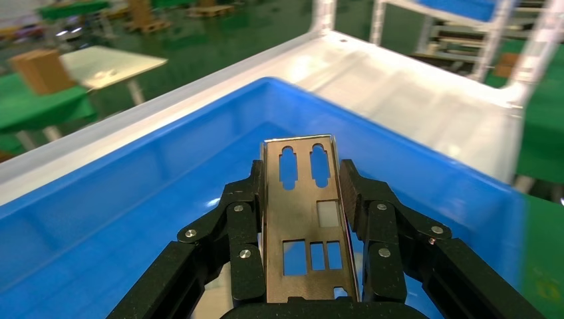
(1) What's the distance to the surface at <237, 278> from the camera position? Give it in cm.
Solution: 8.3
(2) Could you estimate how far the surface at <35, 300> is from the camera? Give it in cm.
Solution: 23.9
(3) How far into the scene is the plate at <306, 220>, counting from the camera? Give it in cm.
Solution: 15.0
(4) Less than 60 cm between the lens and the surface at <425, 153>? True or false?
Solution: True
